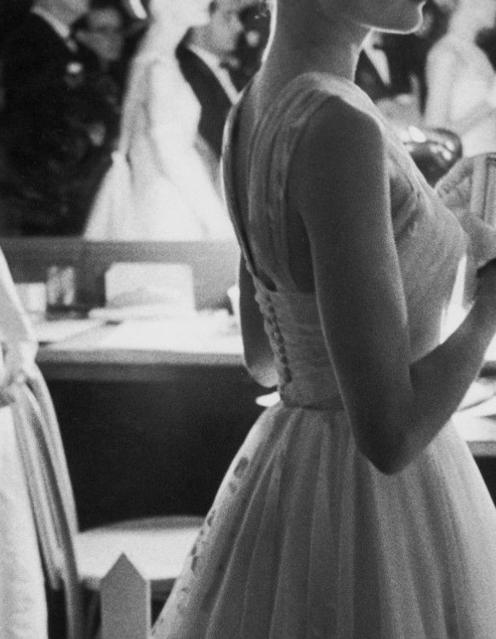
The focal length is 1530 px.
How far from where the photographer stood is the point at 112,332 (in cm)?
236

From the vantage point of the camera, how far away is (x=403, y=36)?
2.43 m

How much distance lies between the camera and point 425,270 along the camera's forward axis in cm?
116

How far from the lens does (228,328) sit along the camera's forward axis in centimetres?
239

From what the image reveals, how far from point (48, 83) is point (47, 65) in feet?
0.10

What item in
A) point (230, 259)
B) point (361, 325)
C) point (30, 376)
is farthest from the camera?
point (230, 259)

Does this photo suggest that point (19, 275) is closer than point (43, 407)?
No

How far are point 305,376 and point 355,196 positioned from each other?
0.19m

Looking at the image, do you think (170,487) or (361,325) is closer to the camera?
(361,325)

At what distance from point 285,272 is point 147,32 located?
1.44 meters

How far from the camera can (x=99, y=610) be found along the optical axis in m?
2.13

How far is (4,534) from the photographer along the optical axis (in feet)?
6.35

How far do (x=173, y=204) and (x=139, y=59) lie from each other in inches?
9.5

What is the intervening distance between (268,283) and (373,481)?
175 millimetres

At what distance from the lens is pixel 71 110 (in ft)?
8.38

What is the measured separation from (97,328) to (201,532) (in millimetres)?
1165

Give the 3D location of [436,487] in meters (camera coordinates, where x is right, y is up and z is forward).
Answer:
(0.15, -0.13, 1.20)

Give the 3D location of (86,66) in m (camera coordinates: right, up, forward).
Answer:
(-0.27, 0.41, 2.54)

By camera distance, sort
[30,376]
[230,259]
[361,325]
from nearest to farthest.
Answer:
[361,325], [30,376], [230,259]

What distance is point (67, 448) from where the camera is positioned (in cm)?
238

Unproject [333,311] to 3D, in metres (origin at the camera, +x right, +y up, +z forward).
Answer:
(0.06, 0.01, 1.07)

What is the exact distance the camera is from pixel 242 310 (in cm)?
133
